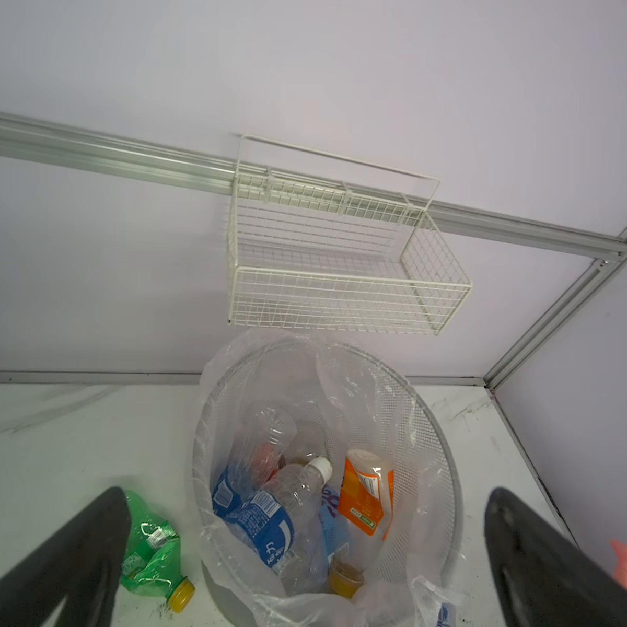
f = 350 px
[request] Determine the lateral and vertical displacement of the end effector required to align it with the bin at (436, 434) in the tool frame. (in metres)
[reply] 0.142m to the right, 0.202m down
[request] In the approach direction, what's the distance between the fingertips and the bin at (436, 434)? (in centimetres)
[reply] 22.5cm
